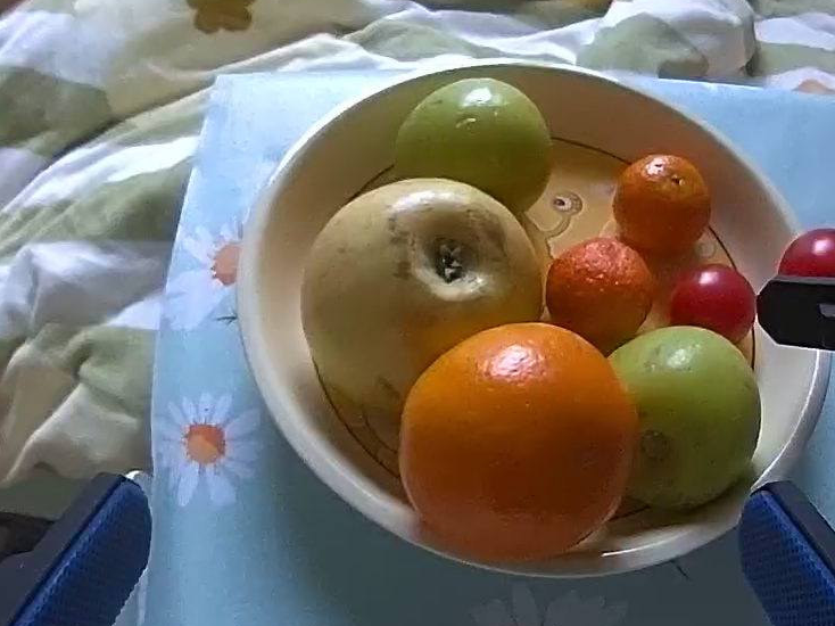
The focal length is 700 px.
How far is the white bowl from me, looking through this camera? Answer: 0.283 m
How far is the big orange near (519, 429) from me, looking through this camera? Answer: 0.146 m
Does the big orange near (519, 429) have a width larger than 0.03 m? Reply YES or NO. Answer: YES
